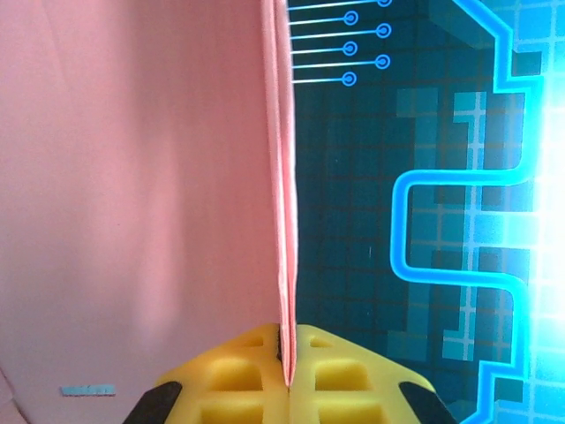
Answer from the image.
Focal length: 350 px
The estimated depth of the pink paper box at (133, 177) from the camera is 13.2 cm.
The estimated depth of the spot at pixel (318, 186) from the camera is 43.3 cm.
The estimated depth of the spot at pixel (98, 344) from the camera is 14.5 cm.
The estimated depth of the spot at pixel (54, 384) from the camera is 14.5 cm.
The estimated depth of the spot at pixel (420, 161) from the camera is 40.4 cm.
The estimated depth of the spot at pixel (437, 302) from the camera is 40.5 cm.
